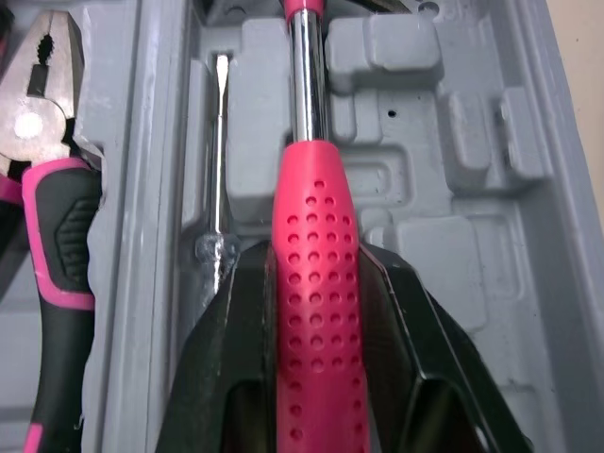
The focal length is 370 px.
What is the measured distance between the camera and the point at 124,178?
9.4 cm

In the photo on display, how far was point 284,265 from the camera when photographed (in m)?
0.087

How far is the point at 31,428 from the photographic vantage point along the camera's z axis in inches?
3.31

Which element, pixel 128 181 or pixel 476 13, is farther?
pixel 476 13

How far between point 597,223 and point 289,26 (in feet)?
0.330

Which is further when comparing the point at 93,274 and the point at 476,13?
the point at 476,13

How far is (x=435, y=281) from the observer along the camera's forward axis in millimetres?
94

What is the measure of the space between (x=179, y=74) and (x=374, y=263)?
0.075 m

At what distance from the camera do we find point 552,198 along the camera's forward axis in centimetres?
9.7

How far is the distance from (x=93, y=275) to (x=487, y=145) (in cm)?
11.0

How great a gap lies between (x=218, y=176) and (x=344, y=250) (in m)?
0.043

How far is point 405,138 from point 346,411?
0.078 meters

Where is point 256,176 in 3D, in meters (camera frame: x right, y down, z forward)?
(-0.012, -0.013, 0.097)

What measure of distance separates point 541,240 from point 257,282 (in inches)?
3.28

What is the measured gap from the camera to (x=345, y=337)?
0.083 metres

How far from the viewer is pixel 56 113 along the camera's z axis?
0.338ft

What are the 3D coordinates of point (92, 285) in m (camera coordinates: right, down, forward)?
(-0.051, 0.014, 0.089)

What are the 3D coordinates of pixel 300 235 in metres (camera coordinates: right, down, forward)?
(0.000, 0.002, 0.088)

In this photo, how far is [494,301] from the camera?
0.103 meters

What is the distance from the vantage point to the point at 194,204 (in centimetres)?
9.6
